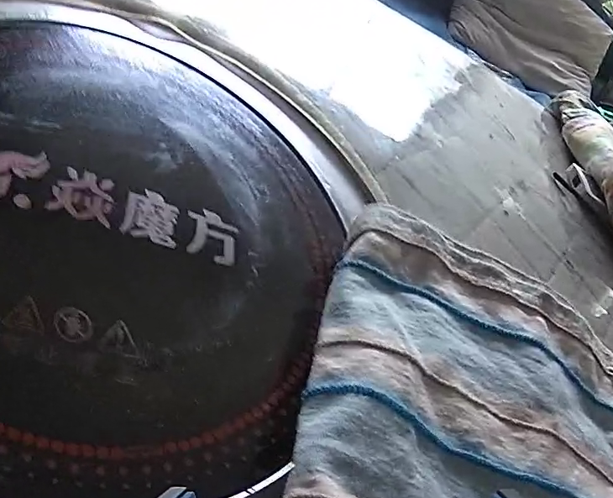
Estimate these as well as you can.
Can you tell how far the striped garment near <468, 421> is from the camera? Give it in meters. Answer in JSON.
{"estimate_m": 0.199}
